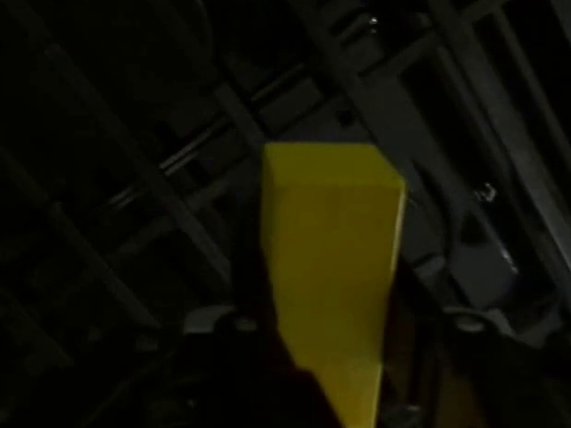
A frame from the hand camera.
| pixel column 7, row 388-pixel column 446, row 406 closer to camera | pixel column 446, row 406 |
| pixel column 273, row 136 depth (inches) | 13.2 |
| pixel column 446, row 406–pixel column 273, row 136 distance (inches) | 8.9 |
| pixel column 425, row 21 depth from viewpoint (inches) | 12.8 |
| closest to lens, pixel column 362, row 100 or pixel column 475, row 290 | pixel column 362, row 100 |
| pixel column 560, row 254 / pixel column 362, row 100 distance (inches) | 5.9 |
